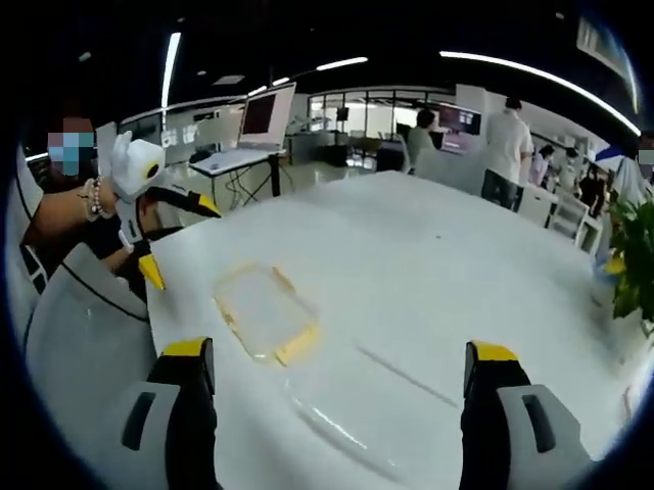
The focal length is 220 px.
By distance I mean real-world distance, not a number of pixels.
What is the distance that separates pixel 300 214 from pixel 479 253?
462mm

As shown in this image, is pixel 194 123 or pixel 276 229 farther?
pixel 194 123

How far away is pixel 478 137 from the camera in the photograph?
2.320 m

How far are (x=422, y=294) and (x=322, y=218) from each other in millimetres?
319

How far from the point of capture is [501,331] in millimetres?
244

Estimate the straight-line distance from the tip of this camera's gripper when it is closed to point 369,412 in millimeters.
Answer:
121

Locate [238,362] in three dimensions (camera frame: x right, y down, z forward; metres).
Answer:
(-0.113, 0.134, 0.213)

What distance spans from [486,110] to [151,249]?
5.755m

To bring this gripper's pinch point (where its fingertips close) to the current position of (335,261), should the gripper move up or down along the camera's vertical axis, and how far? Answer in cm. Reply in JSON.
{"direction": "up", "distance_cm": 3.3}

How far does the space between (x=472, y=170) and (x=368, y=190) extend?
2.779ft

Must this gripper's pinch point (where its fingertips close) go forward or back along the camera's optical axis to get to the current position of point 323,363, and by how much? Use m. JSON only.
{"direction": "forward", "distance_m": 0.096}

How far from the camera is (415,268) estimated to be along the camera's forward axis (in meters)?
0.377

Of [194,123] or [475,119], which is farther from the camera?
[194,123]

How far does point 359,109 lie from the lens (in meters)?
4.387

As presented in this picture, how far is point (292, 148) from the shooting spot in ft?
14.545

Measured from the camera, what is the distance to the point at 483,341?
234 mm

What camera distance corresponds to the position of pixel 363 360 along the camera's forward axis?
8.93 inches

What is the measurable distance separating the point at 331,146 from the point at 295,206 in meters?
4.584

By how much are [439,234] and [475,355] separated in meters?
0.472

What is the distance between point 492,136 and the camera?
163.6 centimetres

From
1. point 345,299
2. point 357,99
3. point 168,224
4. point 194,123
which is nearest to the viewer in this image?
point 345,299

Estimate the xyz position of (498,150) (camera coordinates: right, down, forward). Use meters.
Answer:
(1.702, -1.032, 1.605)

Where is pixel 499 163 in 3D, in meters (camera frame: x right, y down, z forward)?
(1.691, -0.882, 1.626)

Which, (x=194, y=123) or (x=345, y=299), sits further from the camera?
(x=194, y=123)

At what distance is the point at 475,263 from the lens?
15.45 inches

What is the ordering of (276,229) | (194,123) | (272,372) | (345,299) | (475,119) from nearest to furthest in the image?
(272,372) < (345,299) < (276,229) < (475,119) < (194,123)

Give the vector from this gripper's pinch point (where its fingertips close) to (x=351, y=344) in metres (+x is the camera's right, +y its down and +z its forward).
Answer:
(0.009, 0.061, 0.119)
